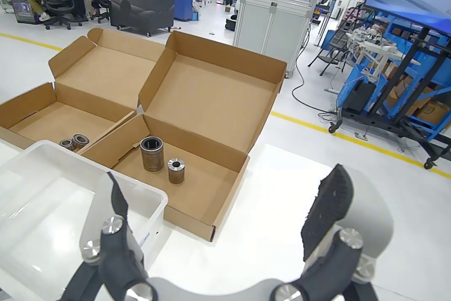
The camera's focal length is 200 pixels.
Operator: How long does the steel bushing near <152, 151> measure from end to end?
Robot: 8.4 cm.
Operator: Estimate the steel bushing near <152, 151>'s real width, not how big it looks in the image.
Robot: 4.7 cm.
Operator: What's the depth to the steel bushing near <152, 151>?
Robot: 44.4 cm.
